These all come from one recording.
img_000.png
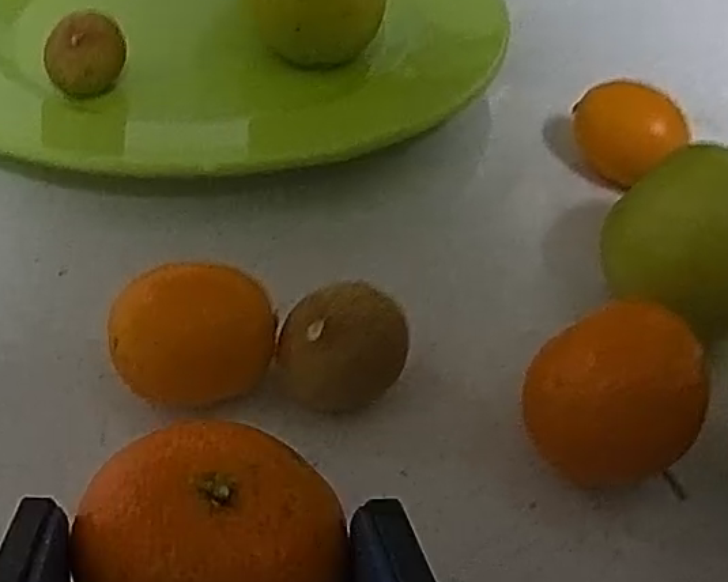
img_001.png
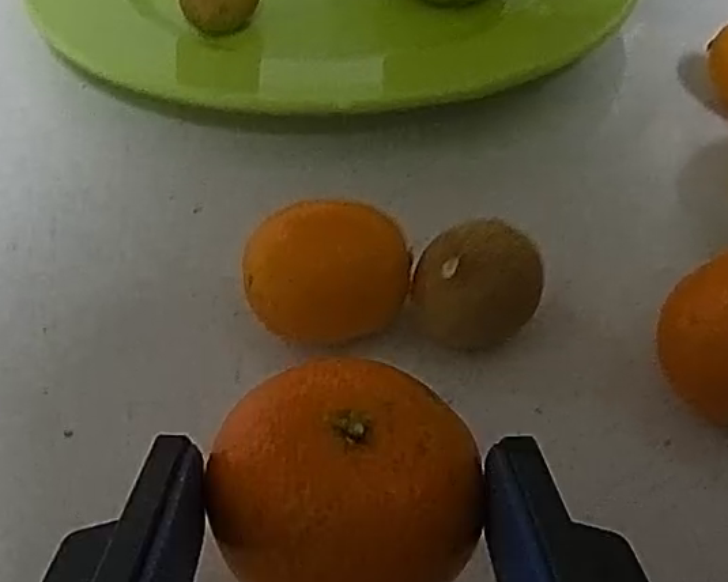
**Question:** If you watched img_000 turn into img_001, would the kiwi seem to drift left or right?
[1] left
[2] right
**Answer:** 2

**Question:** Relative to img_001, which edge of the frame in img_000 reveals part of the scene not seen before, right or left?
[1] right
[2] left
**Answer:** 1

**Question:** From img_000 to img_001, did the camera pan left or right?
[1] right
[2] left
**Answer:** 2

